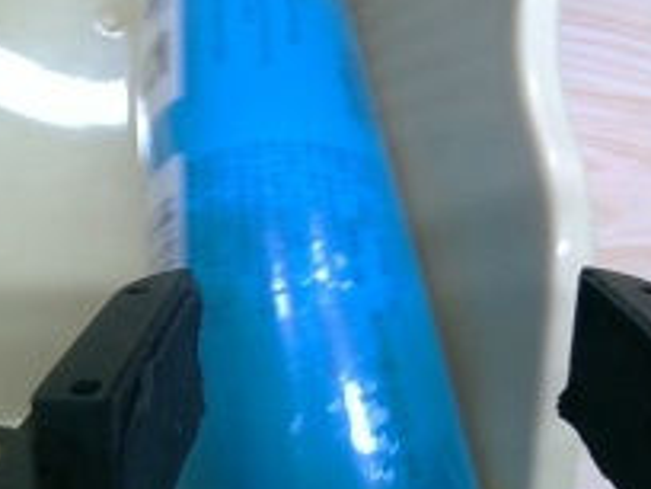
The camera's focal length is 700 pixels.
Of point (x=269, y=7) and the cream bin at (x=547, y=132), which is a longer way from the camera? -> Point (x=269, y=7)
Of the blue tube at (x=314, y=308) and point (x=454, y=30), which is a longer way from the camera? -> Point (x=454, y=30)
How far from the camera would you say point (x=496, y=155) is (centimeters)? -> Roughly 13.5 cm
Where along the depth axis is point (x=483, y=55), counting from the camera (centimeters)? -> Roughly 14.1 cm
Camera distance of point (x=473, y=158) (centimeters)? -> Roughly 14.2 cm
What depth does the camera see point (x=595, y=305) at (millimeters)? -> Roughly 91 mm
